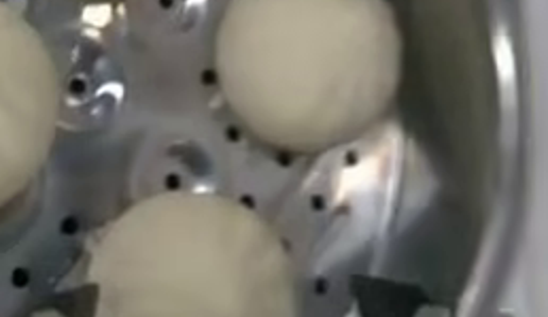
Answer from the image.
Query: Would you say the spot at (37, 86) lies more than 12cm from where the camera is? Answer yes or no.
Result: yes
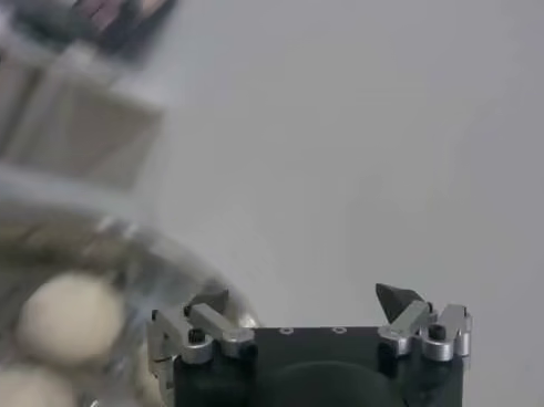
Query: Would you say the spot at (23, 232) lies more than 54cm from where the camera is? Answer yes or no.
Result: no
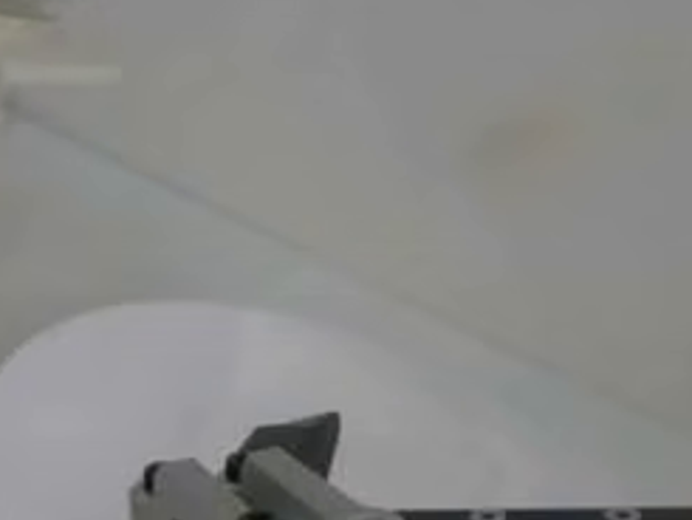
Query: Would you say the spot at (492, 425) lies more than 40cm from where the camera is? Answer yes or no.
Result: yes
